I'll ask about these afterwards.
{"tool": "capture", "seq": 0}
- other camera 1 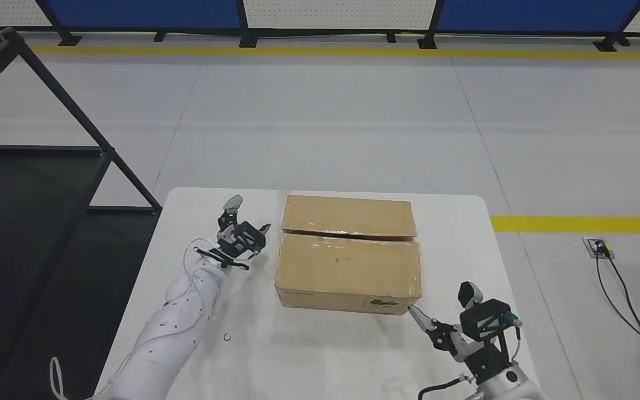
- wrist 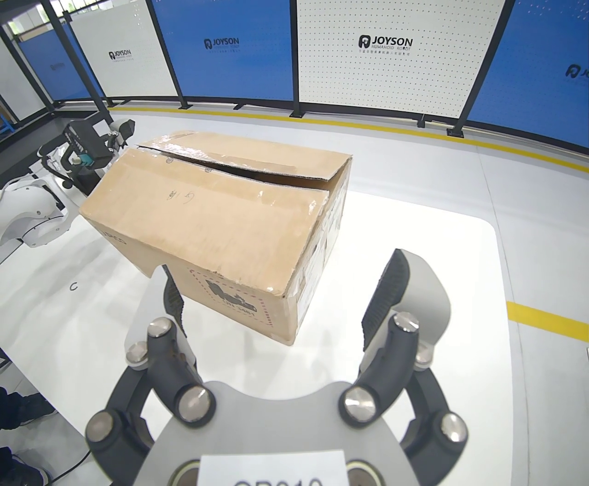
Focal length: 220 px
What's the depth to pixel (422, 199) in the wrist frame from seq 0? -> About 142.6 cm from the camera.
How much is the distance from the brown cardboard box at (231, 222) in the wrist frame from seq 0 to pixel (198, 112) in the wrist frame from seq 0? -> Best guess: 283.0 cm.
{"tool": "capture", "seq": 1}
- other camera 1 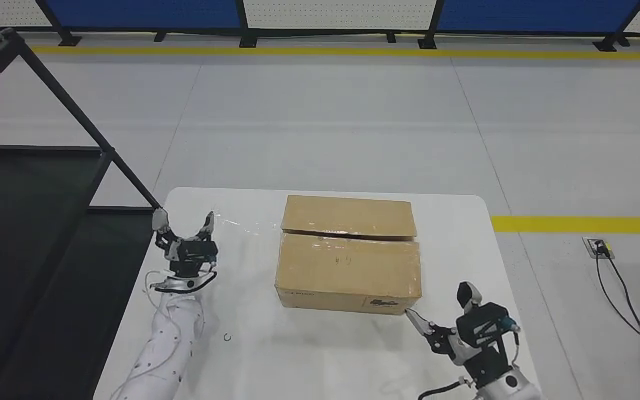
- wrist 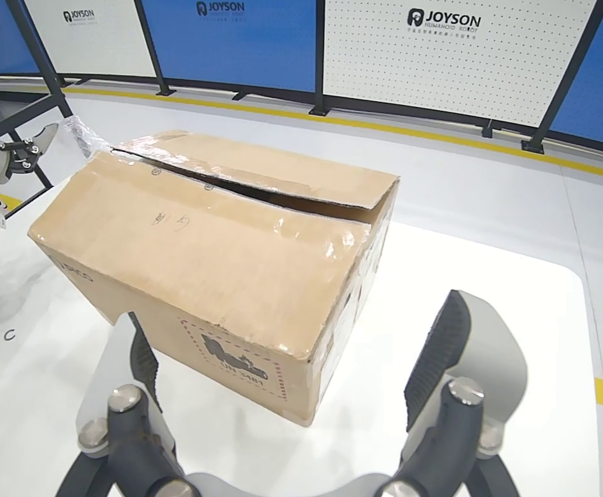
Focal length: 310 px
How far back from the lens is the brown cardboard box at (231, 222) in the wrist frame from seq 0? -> Maybe 23.3 cm.
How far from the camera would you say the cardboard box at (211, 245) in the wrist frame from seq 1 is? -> Approximately 25.5 cm.
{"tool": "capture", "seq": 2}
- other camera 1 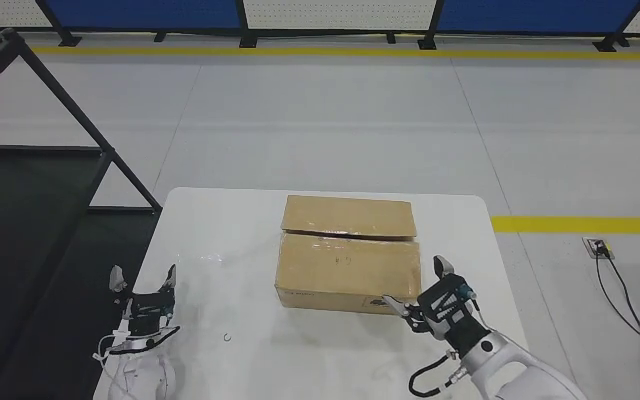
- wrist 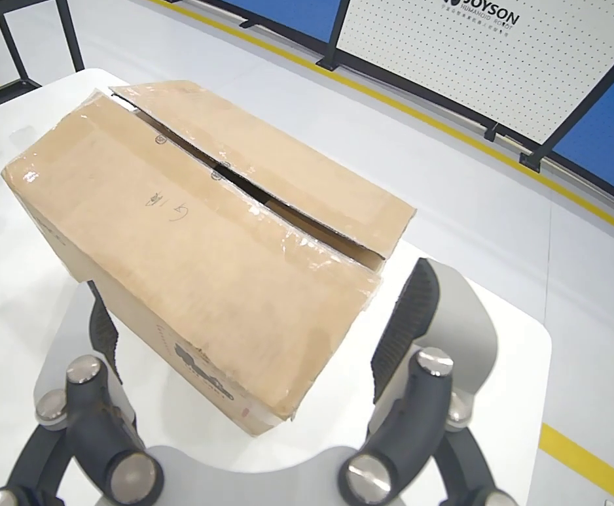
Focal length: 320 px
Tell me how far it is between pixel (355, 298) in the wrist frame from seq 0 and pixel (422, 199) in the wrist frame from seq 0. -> approx 135.1 cm
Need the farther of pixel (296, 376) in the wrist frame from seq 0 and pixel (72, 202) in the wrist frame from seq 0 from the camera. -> It would be pixel (72, 202) in the wrist frame from seq 0.
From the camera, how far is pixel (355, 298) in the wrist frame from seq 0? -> Roughly 35.6 cm.
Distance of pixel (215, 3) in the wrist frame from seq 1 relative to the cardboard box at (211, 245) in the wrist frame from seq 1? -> The distance is about 259.5 cm.
